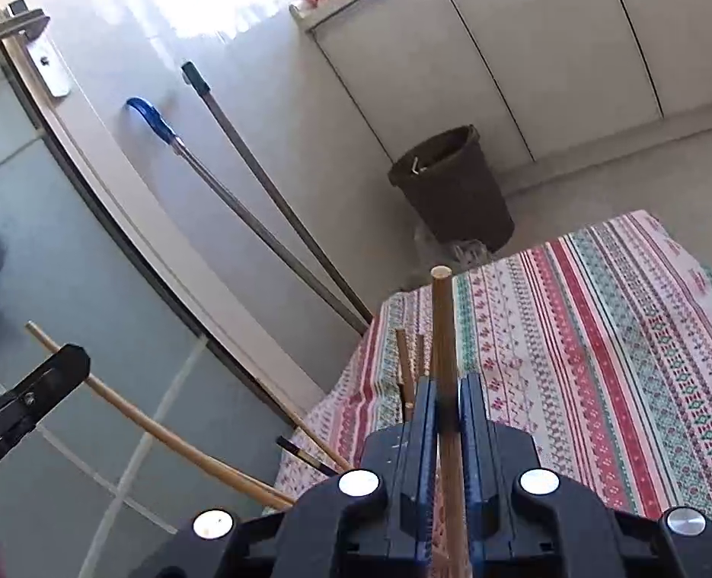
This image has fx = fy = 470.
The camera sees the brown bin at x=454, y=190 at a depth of 109 cm.
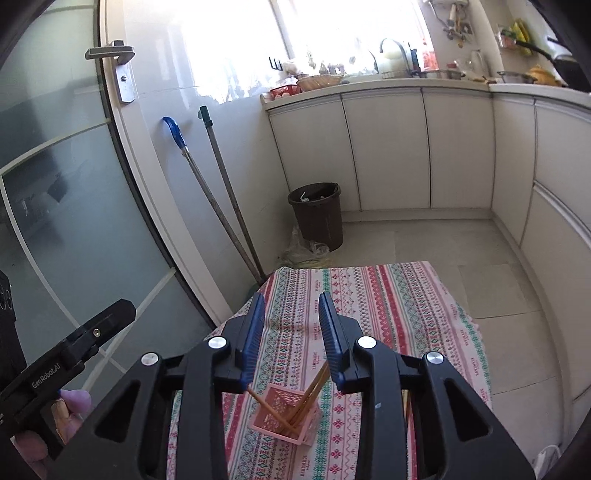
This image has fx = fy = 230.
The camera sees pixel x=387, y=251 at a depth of 103 cm.
